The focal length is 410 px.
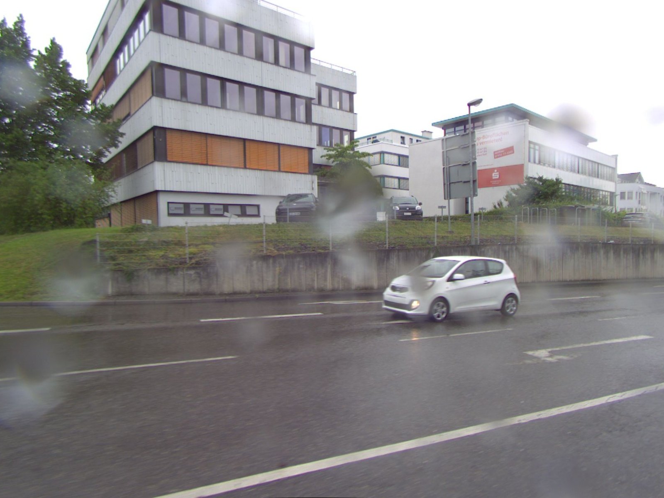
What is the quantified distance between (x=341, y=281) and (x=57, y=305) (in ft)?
28.9

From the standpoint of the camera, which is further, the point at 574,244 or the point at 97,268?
the point at 574,244

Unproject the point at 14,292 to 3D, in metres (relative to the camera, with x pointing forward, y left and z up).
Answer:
(10.85, 8.67, -1.14)

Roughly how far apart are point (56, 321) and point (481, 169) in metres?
40.4

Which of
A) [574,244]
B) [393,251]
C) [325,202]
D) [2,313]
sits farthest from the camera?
[325,202]

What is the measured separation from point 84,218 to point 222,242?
774 centimetres

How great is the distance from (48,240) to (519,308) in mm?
14775

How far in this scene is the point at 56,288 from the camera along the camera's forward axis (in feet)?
36.9

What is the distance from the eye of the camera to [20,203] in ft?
52.5

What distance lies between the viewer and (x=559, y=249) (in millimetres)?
21305

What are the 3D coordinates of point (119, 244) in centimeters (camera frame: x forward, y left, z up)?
(1276, 676, 14)

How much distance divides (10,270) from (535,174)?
37808mm

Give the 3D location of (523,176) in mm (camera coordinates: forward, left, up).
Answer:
(39962, -18332, 6707)

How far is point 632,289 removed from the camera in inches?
669

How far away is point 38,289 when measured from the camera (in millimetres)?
11163

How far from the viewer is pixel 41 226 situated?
52.8ft

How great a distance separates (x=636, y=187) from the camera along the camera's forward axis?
265 ft

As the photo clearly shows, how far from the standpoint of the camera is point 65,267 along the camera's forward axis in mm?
12054

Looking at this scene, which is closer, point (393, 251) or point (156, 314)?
point (156, 314)

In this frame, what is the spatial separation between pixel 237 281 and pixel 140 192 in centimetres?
1382

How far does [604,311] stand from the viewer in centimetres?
1073

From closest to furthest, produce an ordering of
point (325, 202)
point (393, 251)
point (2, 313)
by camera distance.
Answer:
point (2, 313) → point (393, 251) → point (325, 202)

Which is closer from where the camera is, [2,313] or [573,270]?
[2,313]
